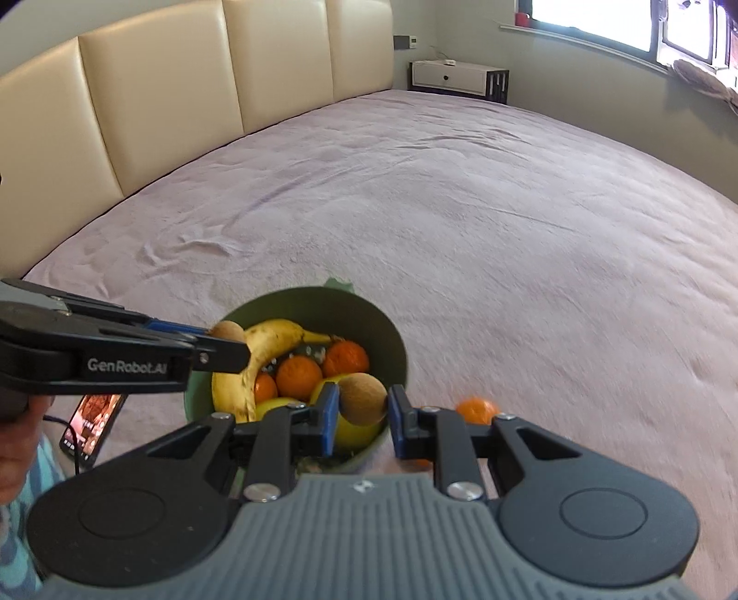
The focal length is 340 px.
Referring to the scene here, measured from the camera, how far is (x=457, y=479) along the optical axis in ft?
0.20

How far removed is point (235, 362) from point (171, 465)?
10.7cm

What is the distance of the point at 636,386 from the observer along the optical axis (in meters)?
0.30

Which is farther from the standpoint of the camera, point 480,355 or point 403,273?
point 403,273

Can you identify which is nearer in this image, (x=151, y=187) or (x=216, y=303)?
(x=216, y=303)

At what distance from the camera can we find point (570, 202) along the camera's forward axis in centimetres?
59.8

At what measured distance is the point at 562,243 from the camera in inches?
19.64

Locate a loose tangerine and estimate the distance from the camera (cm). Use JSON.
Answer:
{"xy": [478, 410], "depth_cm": 28.3}

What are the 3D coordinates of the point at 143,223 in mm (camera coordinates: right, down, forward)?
(-500, -197, 642)

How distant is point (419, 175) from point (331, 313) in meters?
0.48

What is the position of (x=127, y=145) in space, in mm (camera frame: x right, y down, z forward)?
(-660, -457, 705)

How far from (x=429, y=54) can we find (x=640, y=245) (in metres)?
1.94

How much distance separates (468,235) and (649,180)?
768 millimetres

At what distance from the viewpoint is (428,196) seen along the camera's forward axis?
2.026 ft

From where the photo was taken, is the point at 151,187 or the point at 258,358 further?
the point at 151,187

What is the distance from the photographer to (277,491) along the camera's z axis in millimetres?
58

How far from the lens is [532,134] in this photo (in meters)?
0.92

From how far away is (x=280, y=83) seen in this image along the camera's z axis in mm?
1012
